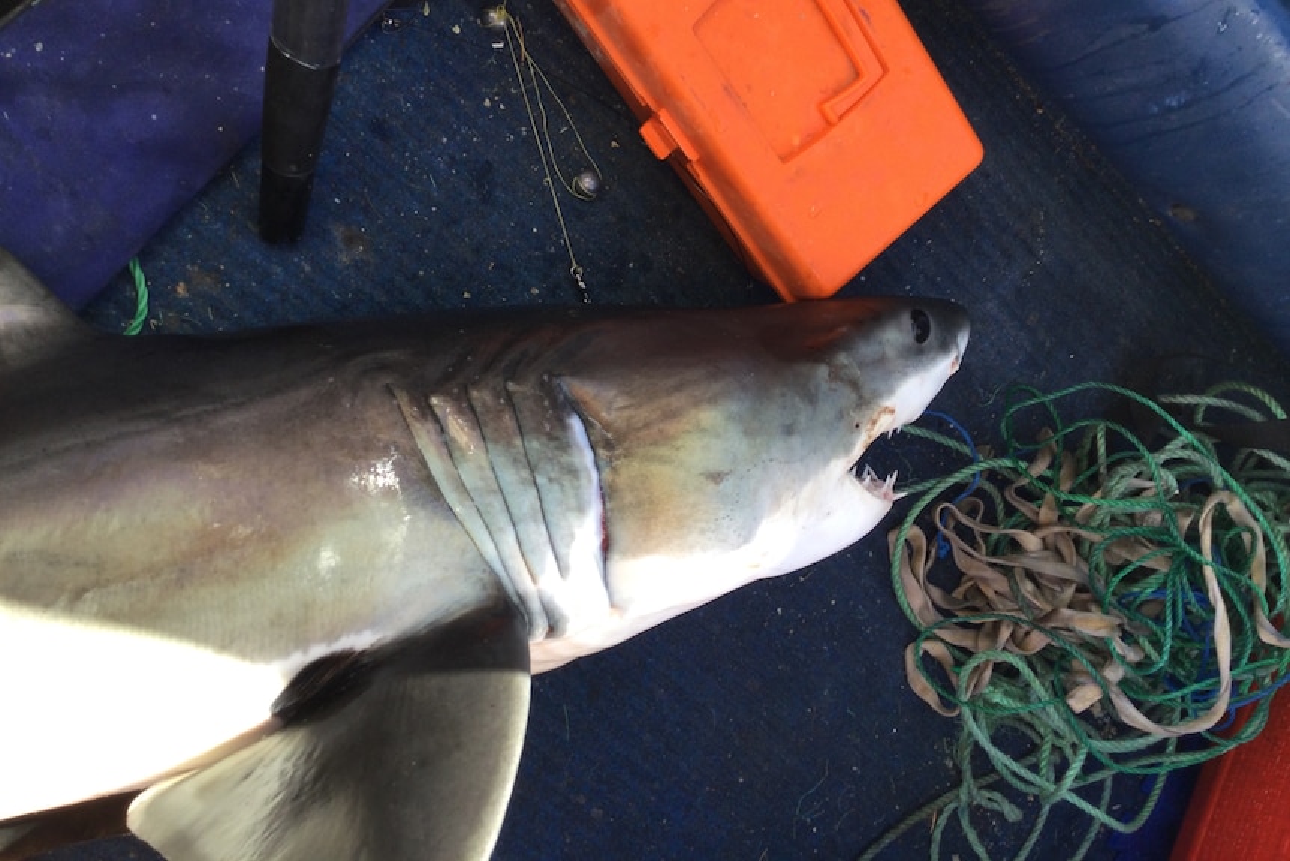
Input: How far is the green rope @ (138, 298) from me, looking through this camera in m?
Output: around 1.25 meters
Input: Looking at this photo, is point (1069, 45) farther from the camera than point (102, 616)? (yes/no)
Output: yes
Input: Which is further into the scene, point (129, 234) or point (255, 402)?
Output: point (129, 234)
